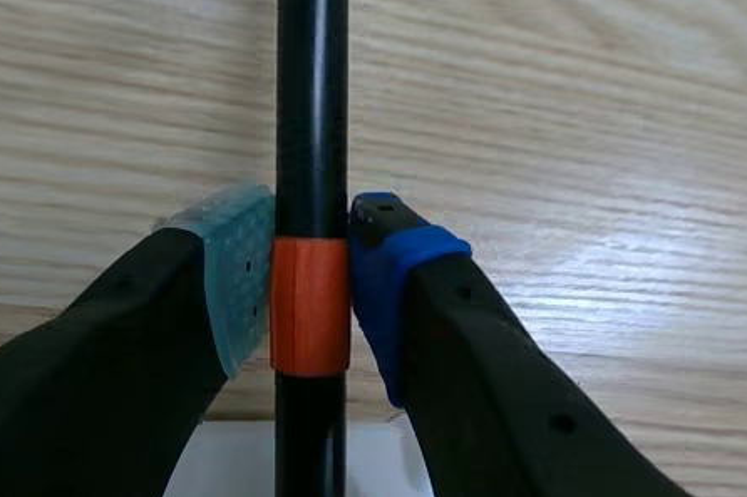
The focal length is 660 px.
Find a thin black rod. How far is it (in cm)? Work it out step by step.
Location: (312, 47)
Edges: (275, 197), (347, 197)
Size in pixels = 347 - 275 = 72 px
True size ≈ 1.2 cm
Depth = focal length * true size / size in pixels = 660 * 1.2 / 72 = 11.0 cm
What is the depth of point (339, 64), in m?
0.11
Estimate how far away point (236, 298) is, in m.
0.10
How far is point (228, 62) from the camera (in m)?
0.14
